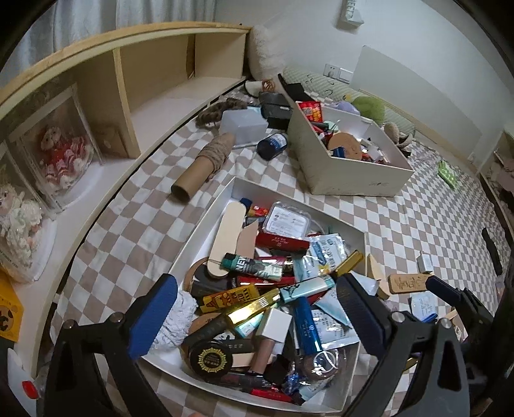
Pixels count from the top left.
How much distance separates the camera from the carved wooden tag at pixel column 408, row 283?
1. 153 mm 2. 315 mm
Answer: 2
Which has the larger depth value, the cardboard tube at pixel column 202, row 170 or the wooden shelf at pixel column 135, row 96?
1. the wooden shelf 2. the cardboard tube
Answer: 1
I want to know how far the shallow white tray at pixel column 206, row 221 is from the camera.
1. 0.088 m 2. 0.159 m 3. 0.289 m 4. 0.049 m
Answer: 3
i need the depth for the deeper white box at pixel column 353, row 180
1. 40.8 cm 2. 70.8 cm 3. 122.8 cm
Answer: 1
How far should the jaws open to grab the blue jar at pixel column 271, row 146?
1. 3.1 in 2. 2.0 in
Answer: 2
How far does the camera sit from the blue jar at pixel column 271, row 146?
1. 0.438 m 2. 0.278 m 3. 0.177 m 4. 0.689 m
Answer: 1
